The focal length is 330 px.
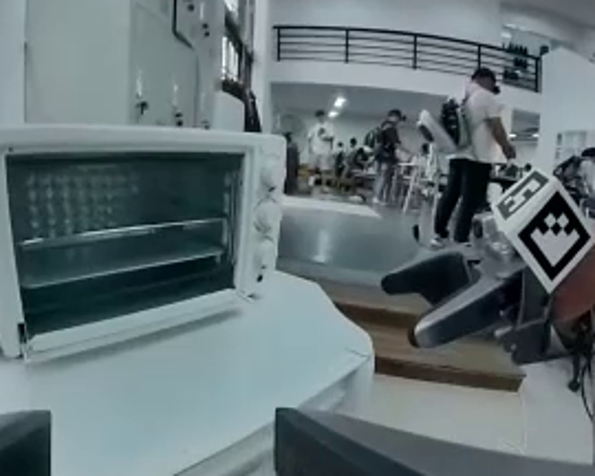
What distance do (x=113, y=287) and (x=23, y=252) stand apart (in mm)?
137

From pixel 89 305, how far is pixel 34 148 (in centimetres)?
21.5

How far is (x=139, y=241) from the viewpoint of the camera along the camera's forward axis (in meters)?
0.405

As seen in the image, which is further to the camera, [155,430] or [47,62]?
[47,62]

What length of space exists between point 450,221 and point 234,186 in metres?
3.230

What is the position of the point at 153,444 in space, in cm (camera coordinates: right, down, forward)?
(-11.1, 17.8, 23.6)

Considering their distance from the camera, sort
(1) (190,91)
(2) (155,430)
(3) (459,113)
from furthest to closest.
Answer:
(3) (459,113), (1) (190,91), (2) (155,430)

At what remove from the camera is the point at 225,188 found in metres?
0.501

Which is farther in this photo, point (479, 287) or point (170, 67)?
point (170, 67)

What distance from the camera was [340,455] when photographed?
6.8cm

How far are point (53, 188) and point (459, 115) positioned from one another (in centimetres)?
330.0

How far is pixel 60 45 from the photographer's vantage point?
80.0 cm

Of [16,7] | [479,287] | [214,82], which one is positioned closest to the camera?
[479,287]

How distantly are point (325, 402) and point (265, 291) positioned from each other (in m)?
0.298

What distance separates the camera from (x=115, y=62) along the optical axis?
2.664ft

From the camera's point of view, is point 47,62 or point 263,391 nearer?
point 263,391

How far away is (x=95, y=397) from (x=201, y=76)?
1.494m

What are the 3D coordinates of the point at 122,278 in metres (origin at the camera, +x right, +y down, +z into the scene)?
(-0.229, 0.055, 0.398)

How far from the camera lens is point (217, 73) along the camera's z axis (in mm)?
1665

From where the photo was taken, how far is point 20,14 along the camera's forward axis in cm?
76.7

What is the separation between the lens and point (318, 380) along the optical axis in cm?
37.4

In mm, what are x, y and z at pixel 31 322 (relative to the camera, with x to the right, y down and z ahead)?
(-297, 101, 293)

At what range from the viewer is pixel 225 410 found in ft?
1.001
